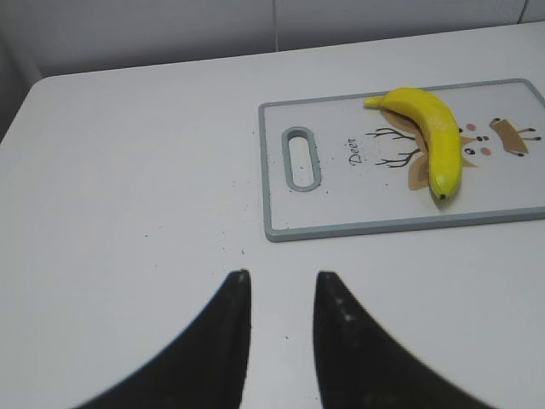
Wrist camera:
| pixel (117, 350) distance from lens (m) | 0.36 |
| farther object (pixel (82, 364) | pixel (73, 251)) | pixel (73, 251) |
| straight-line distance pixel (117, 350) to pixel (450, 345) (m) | 0.28 |
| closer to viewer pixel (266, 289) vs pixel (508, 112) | pixel (266, 289) |
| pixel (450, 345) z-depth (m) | 0.34 |
